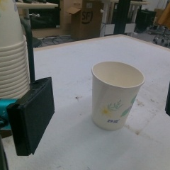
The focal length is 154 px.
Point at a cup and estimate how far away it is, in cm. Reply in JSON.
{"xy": [117, 95], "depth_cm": 18.2}
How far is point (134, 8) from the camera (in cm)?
263.3
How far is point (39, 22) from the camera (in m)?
2.574
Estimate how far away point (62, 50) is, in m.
0.472
